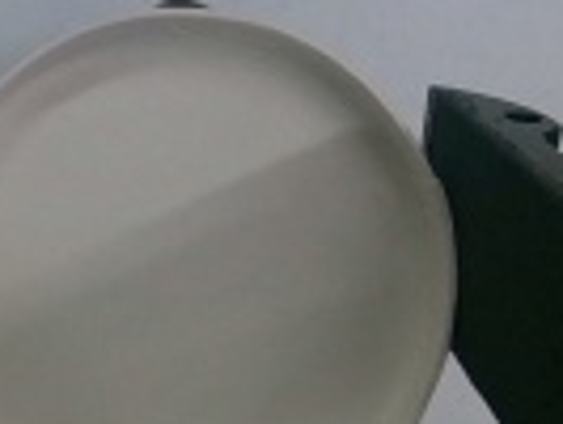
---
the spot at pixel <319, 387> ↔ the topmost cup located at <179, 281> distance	1.8 cm
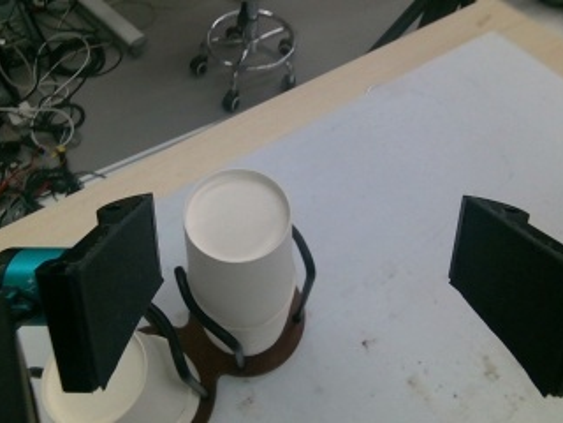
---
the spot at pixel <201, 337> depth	33.8 cm
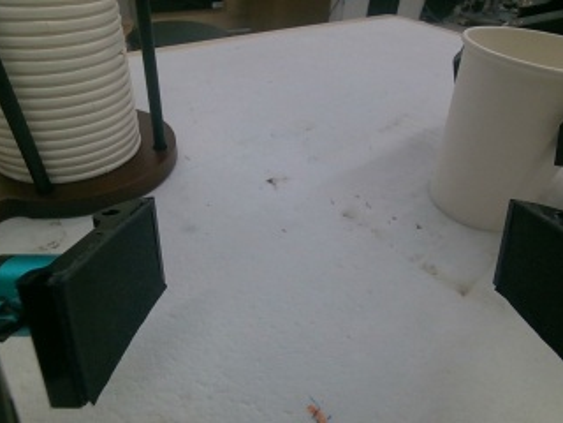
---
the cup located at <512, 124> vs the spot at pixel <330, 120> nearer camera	The cup located at <512, 124>
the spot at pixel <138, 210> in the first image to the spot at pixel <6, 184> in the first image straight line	1.4 cm
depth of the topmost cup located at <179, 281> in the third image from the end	9.7 cm
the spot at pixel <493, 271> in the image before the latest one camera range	8.9 cm
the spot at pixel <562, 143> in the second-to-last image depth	50.0 cm
